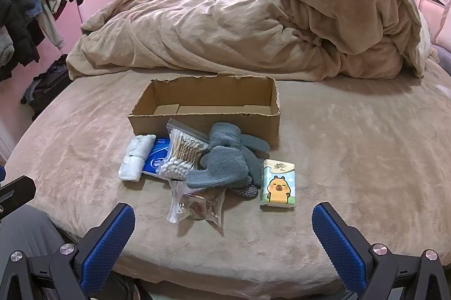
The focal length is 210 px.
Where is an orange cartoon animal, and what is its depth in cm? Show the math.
Location: (279, 192)
Opposite edges: (277, 203), (280, 177)
Size in pixels = √((280 - 277)² + (203 - 177)²) = 26 px
Physical size ≈ 3.6 cm
Distance from the camera = focal length × physical size / size in pixels = 210 × 3.6 / 26 = 29.1 cm
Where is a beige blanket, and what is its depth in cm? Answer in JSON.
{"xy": [331, 13], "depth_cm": 37.9}
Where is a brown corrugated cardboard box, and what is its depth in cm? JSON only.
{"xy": [247, 101], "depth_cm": 43.0}
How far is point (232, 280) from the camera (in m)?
0.254
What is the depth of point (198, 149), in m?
0.322
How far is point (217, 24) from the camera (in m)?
0.498
